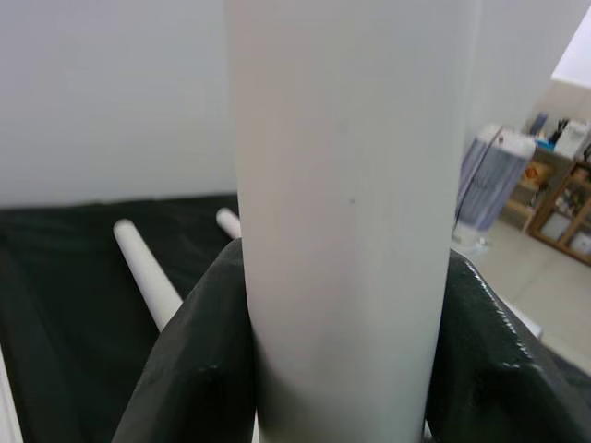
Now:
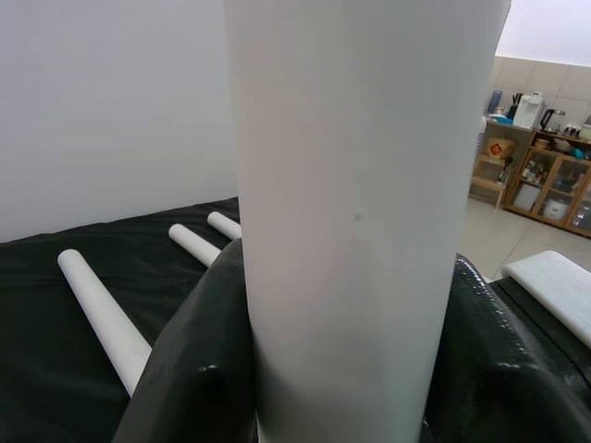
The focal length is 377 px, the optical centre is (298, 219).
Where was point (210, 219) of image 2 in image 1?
hidden
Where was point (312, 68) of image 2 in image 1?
out of view
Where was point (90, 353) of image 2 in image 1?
[143, 327]
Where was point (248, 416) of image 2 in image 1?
on the gripper
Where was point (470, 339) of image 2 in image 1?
on the gripper
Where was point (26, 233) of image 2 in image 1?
[85, 199]
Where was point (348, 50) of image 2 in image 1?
out of view
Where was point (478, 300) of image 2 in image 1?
on the gripper
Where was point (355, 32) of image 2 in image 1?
out of view
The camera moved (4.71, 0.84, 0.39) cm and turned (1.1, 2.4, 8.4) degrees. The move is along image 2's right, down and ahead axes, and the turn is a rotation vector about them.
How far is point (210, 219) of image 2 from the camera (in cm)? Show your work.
In image 1: hidden, so can't triangulate
Estimated depth ≈ 62.0 cm
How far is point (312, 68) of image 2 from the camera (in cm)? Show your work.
In image 1: out of view, so can't triangulate
Estimated depth ≈ 5.0 cm
